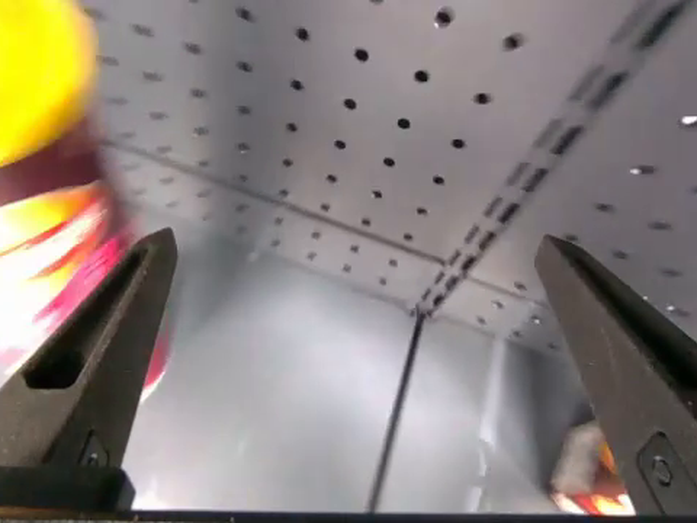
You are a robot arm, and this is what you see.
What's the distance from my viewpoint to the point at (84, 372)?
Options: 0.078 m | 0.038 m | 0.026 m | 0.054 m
0.078 m
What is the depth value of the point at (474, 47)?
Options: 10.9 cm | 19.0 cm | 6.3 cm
19.0 cm
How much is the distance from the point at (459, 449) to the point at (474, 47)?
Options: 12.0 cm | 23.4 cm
23.4 cm
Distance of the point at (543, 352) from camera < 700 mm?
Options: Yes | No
Yes
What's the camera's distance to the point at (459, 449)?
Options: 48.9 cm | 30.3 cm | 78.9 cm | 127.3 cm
30.3 cm
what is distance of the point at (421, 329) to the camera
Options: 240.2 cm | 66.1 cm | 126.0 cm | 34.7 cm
34.7 cm
